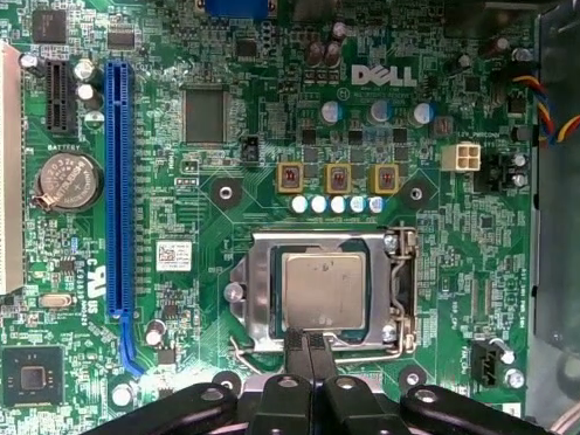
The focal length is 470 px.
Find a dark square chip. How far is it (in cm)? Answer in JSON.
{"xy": [48, 21], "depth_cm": 16.9}
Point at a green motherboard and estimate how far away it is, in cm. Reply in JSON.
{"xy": [264, 132], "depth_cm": 17.9}
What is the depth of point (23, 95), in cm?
16.9
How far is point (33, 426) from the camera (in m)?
0.173
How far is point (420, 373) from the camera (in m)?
0.188
